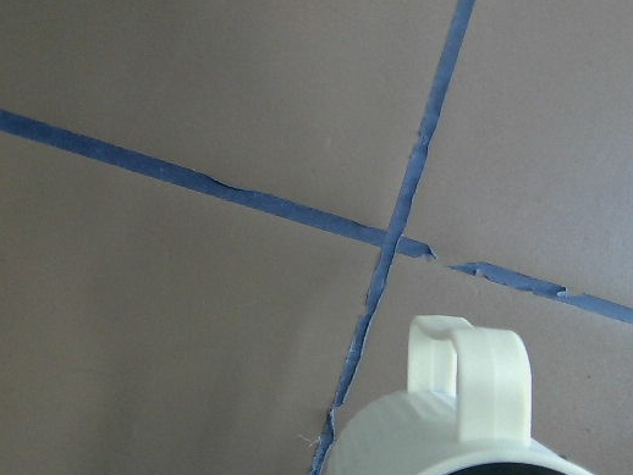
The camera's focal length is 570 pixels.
Q1. What is the direct line distance between the cup at (x=456, y=463) and the spot at (x=126, y=419)? Measure in centimetres.
A1. about 21.7 centimetres

Q2. Which is the closer of the two, the cup at (x=456, y=463) or the spot at (x=126, y=419)?
A2. the cup at (x=456, y=463)

Q3. From the camera, how far is the spot at (x=66, y=473)? Measure in centimetres.
A3. about 30.4 centimetres

Q4. What's the depth of the spot at (x=71, y=16) in this frame? Measure in centimetres.
A4. about 28.1 centimetres

Q5. Distance, the spot at (x=20, y=10) to the spot at (x=71, y=16)? Measure in centimetres.
A5. about 2.3 centimetres

Q6. What's the as-the-crow-flies distance from the spot at (x=92, y=241) to the spot at (x=297, y=231)? Measure in centimetres.
A6. about 10.9 centimetres

